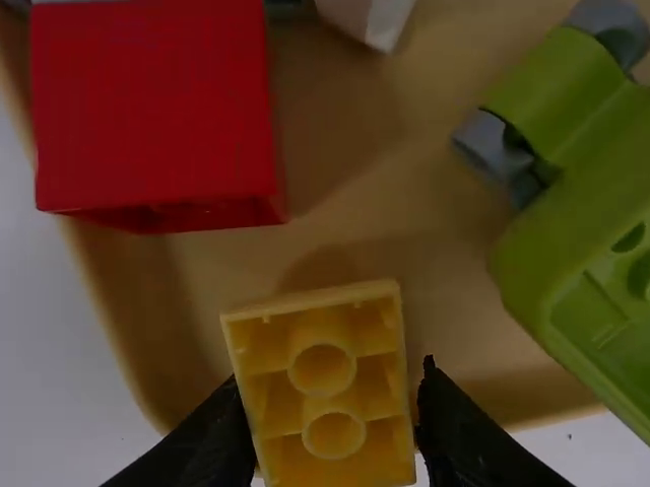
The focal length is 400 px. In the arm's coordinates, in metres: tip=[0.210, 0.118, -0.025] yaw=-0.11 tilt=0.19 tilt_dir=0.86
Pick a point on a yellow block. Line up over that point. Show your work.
Yellow block: at (265, 406)
Going straight down, the gripper lands at: (335, 391)
Offset right in the picture ~ -0.016 m
Offset up in the picture ~ 0.006 m (measured parallel to the ground, though from here the point appears below the landing spot)
Picture right, in the arm's axes = (cos(yaw), sin(yaw)) = (cos(-0.11), sin(-0.11)) = (0.994, -0.110)
Picture up, in the arm's axes = (-sin(yaw), cos(yaw)) = (0.110, 0.994)
Move = offset right * picture right + offset up * picture up = -0.016 * (0.994, -0.110) + 0.006 * (0.110, 0.994) = (-0.015, 0.008) m
Goal = tip + move = (0.210, 0.118) + (-0.015, 0.008) = (0.195, 0.126) m
Distance to move = sqrt((-0.015)**2 + 0.008**2) = 0.017 m
Already lined up (within 0.02 m)? 0.017 < 0.02, so yes
